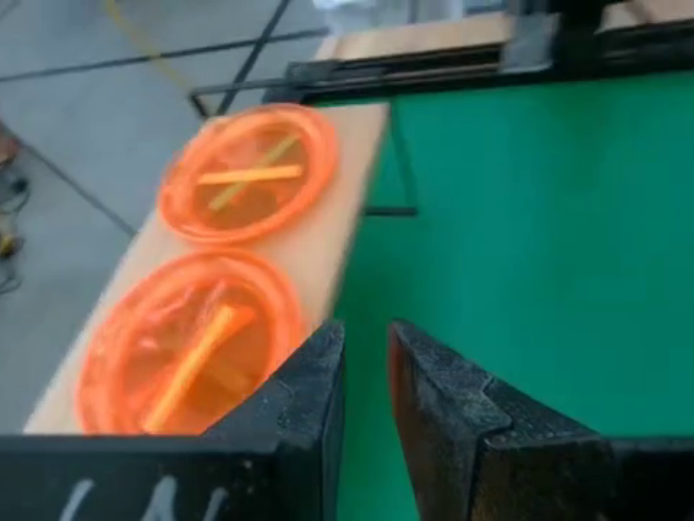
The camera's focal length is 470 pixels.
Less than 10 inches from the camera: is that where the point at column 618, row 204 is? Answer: no
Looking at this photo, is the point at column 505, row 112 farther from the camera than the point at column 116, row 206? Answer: no
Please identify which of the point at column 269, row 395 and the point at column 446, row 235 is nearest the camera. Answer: the point at column 269, row 395
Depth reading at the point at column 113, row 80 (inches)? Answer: ~108.1 inches
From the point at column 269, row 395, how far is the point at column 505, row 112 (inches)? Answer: ~22.7 inches
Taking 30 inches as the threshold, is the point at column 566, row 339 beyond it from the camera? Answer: no
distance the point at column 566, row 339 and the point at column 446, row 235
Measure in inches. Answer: ~6.1 inches
